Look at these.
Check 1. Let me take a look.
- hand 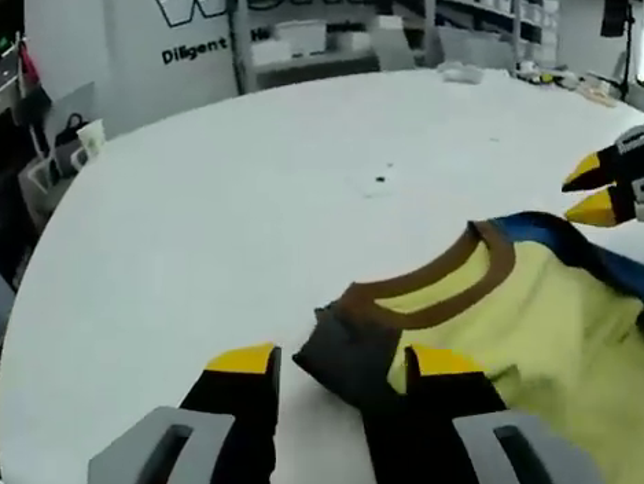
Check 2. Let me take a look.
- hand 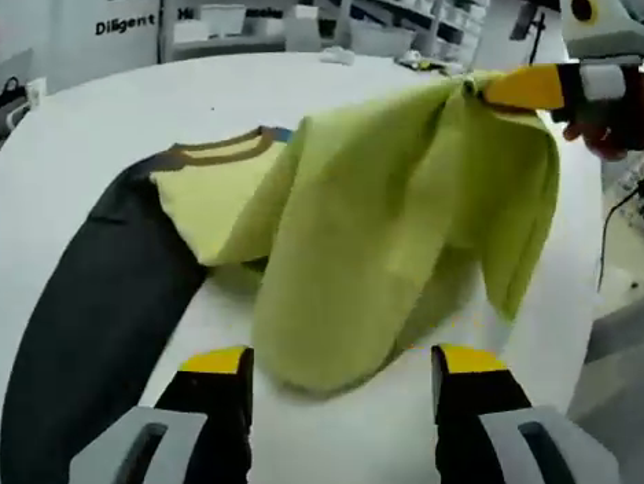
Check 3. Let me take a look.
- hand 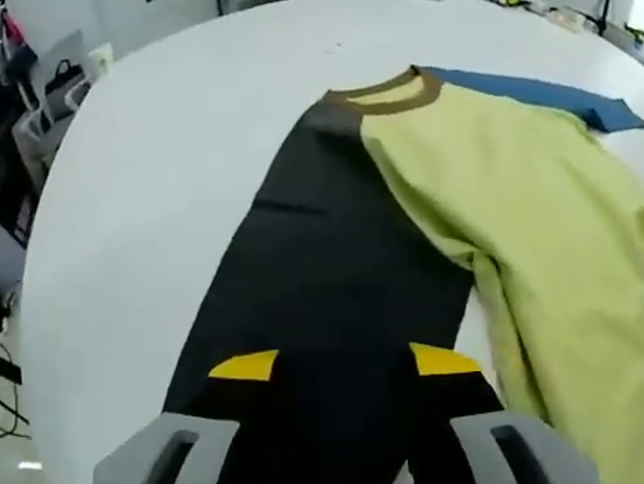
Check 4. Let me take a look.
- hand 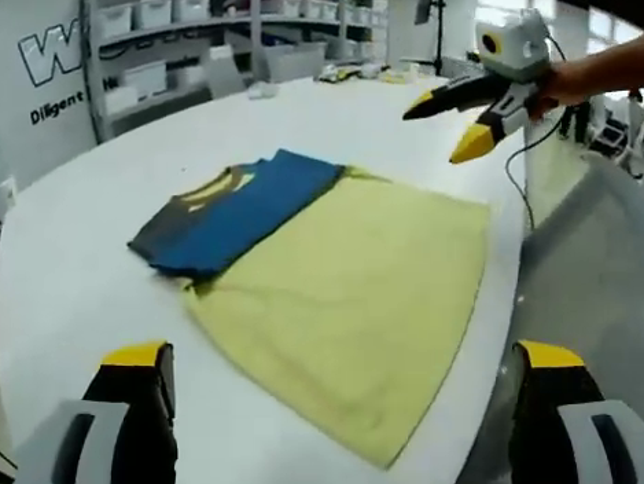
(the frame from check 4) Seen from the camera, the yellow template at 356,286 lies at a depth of 11 in.
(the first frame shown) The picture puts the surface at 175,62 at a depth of 68 in.
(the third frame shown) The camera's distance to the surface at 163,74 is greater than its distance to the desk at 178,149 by 6 in.
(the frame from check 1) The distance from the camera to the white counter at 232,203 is 12 in.
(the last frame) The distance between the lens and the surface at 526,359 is 3 in.
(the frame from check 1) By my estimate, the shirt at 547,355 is 4 in from the camera.
